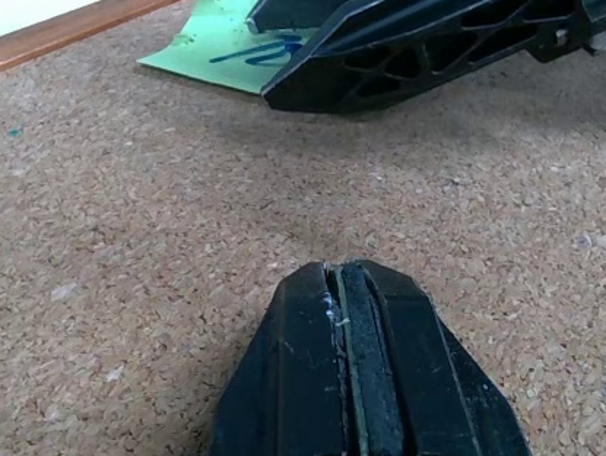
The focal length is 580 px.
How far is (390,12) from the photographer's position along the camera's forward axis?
0.140 m

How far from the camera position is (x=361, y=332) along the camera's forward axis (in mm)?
74

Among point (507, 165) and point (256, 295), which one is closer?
point (256, 295)

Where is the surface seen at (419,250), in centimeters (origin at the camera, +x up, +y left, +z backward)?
(-0.5, -2.6, -13.1)

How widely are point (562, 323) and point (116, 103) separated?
0.134 meters

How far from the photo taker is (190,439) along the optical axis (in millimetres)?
95

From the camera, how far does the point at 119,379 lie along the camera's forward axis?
0.102 m

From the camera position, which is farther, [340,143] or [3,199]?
[340,143]

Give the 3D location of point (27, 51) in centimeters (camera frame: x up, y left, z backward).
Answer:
(5.9, 9.3, -19.1)

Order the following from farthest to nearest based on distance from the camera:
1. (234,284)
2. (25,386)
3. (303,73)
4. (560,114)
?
(560,114), (303,73), (234,284), (25,386)

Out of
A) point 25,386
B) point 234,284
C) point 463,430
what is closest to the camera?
point 463,430

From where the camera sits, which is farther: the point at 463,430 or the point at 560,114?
the point at 560,114

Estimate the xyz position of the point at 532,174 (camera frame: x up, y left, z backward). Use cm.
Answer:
(1.4, -6.0, -15.4)

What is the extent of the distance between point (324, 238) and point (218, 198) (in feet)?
0.094

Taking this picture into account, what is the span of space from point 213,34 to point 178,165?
77 mm

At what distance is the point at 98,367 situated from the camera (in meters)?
0.104

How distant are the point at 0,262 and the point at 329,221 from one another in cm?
7.3

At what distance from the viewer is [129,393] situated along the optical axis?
100 mm

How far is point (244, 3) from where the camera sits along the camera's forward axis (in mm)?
227

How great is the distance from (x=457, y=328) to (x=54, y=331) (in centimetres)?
7.8

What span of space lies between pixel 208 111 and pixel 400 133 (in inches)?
2.21

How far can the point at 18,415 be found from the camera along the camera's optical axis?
0.315 ft

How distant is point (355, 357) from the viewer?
0.069 meters
